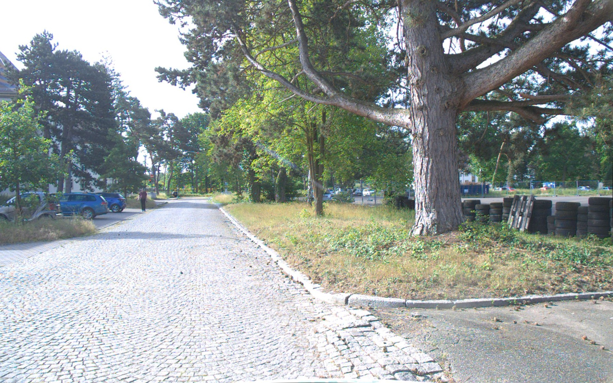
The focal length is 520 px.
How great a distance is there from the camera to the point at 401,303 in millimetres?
6565

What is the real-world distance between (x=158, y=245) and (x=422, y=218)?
7811mm

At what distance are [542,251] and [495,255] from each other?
1029mm

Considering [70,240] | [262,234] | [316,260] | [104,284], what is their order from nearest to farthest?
1. [104,284]
2. [316,260]
3. [262,234]
4. [70,240]

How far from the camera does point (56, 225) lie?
18.9m

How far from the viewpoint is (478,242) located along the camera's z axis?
30.7 ft

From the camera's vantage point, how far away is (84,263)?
439 inches

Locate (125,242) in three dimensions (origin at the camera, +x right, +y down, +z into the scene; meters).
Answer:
(-5.61, 1.57, 15.57)

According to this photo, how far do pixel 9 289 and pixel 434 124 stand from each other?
26.6 feet

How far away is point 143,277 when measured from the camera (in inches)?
369

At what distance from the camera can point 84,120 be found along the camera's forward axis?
55.2 metres

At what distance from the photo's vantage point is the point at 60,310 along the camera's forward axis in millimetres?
6750

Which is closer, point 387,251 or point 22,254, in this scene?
point 387,251

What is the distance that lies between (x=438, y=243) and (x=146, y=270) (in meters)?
5.61

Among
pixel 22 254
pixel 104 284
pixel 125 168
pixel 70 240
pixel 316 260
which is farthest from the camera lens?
pixel 125 168

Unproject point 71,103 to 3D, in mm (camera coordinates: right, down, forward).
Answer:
(-25394, -8563, 54416)

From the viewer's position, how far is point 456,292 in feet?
22.7

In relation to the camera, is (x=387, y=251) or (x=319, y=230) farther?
(x=319, y=230)

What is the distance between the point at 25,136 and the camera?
19900 mm

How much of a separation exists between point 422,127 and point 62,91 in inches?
2094

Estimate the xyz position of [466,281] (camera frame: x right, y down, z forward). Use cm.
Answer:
(217, 123, 721)

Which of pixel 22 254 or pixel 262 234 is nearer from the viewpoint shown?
pixel 22 254

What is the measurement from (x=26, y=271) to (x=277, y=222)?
10041 millimetres
